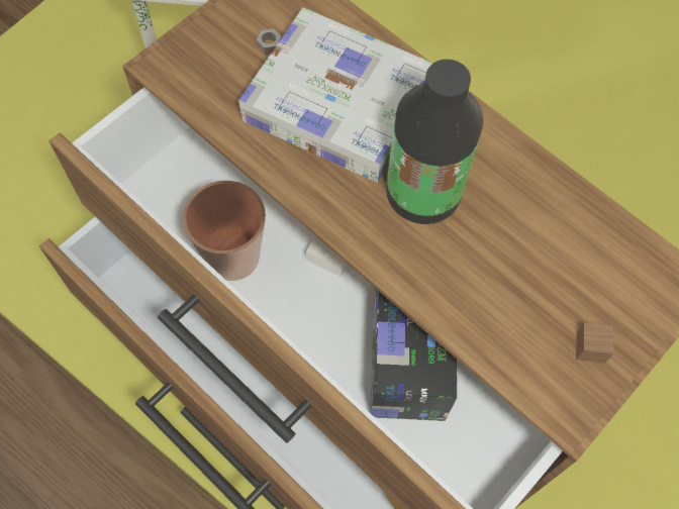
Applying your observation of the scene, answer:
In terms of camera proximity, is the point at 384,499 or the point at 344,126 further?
the point at 384,499

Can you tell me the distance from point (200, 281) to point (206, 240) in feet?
0.401

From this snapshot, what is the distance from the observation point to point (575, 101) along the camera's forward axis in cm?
120.8

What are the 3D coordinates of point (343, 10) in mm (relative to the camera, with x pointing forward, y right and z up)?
(791, 3, 221)

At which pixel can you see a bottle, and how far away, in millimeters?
(433, 144), 600 millimeters

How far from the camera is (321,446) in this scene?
2.844ft

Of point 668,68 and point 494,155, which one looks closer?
point 494,155

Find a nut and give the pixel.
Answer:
(266, 36)

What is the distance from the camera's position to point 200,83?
75.4 cm

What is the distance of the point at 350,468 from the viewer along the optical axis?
859 millimetres

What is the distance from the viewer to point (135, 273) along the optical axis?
94.2 cm

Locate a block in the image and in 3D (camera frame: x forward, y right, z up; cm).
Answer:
(594, 342), at (63.8, 18.7, -6.5)

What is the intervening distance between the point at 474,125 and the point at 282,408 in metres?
0.401

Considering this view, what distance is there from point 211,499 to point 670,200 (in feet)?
3.653

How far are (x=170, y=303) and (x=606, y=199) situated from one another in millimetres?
464

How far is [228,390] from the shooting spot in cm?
89.0

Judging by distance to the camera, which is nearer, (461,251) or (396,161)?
(396,161)

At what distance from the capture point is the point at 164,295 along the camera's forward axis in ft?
3.058

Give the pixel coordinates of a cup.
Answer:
[226, 227]

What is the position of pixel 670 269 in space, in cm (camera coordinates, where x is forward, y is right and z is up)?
(68.8, 26.2, -1.2)

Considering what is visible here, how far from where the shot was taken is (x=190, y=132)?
87.4 cm
